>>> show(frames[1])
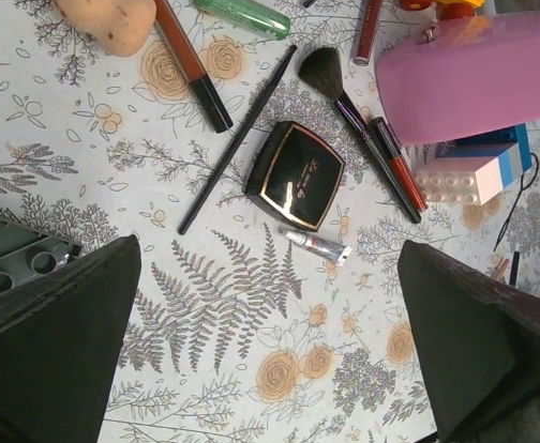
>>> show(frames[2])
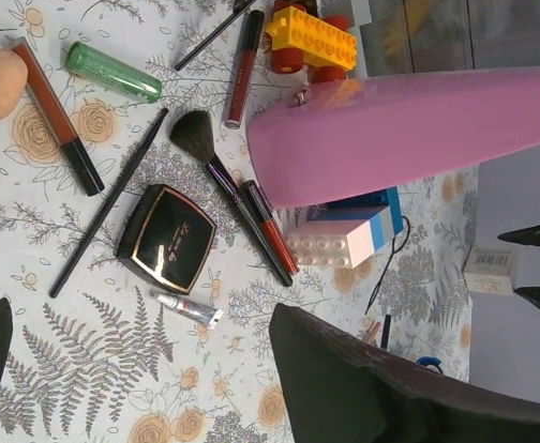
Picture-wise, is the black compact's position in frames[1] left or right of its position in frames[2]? Right.
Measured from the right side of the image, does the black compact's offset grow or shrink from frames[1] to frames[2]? Grow.
